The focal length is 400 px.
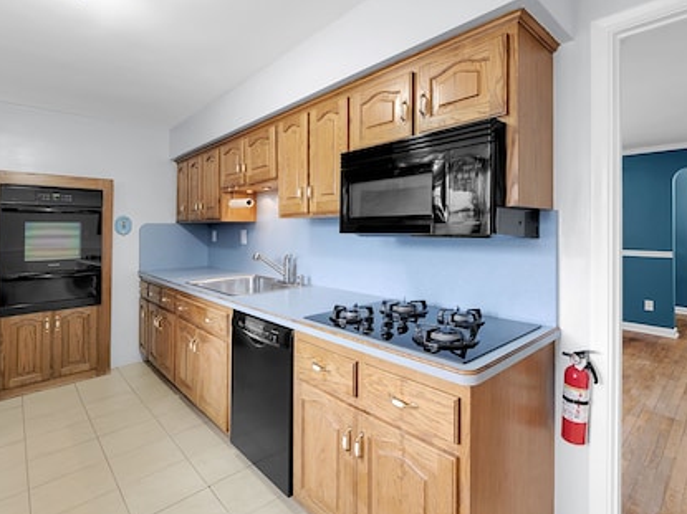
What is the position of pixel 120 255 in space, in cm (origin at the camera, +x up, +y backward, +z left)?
(4, -401, 210)

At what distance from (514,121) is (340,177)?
3.23ft

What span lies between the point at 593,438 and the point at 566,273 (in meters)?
0.66

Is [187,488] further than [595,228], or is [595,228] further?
[187,488]

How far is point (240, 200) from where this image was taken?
3509mm

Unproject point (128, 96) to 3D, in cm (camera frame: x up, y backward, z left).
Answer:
(130, -327, 169)

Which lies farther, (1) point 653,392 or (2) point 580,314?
(1) point 653,392

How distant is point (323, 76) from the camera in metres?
2.11

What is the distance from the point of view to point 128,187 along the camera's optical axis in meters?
4.04

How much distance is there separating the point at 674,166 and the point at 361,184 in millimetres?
4950

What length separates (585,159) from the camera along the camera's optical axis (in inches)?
58.4

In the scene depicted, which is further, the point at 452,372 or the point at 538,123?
the point at 538,123

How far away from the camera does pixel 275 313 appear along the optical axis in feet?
6.69

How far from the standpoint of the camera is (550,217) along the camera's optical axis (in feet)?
5.23

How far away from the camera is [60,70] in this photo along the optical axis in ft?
9.12

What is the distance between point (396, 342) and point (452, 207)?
0.58 m

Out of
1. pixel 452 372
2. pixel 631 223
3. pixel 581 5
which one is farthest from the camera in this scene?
pixel 631 223

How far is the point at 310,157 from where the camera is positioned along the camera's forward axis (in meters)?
2.38

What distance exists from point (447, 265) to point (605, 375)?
84 cm

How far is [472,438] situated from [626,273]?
5.19 meters

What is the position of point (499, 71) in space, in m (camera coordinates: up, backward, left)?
(0.69, -1.38, -0.58)

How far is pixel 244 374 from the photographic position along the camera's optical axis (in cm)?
228

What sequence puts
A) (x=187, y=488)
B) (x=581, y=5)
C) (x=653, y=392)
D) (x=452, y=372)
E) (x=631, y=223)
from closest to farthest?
(x=452, y=372) → (x=581, y=5) → (x=187, y=488) → (x=653, y=392) → (x=631, y=223)
